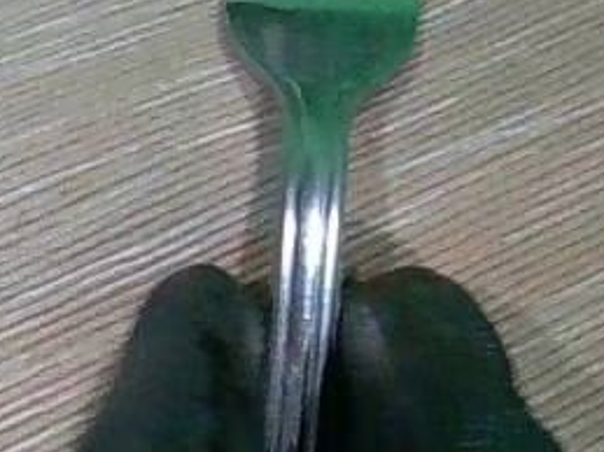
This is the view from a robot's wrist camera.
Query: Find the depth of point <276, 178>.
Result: 10.9 cm
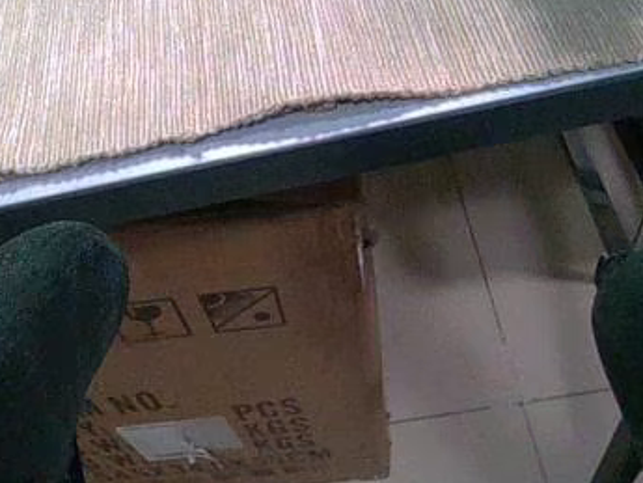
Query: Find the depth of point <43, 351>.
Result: 7.5 cm
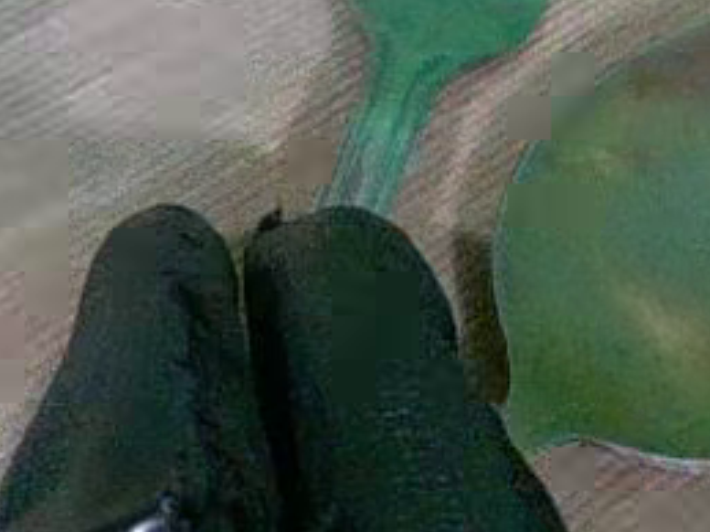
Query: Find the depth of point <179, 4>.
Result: 11.7 cm
